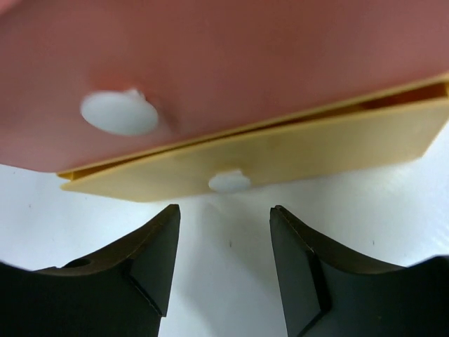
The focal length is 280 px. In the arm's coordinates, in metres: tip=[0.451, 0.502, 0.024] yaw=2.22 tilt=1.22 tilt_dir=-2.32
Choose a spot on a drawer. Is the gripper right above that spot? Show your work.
Drawer: pixel (389, 129)
Going straight down, the gripper lands at: (246, 219)
Offset right in the image ≈ 0.081 m
Offset up in the image ≈ 0.021 m
Image right, in the arm's axes = (cos(yaw), sin(yaw)) = (cos(2.22), sin(2.22)) = (-0.605, 0.797)
Image up, in the arm's axes = (-sin(yaw), cos(yaw)) = (-0.797, -0.605)
Move = offset right * image right + offset up * image up = 0.081 * (-0.605, 0.797) + 0.021 * (-0.797, -0.605) = (-0.066, 0.052) m
New position = tip + move = (0.451, 0.502) + (-0.066, 0.052) = (0.385, 0.554) m
Length of the move = sqrt((-0.066)^2 + 0.052^2) = 0.084 m
Lined up (within 0.02 m)? 0.084 >= 0.02, so no
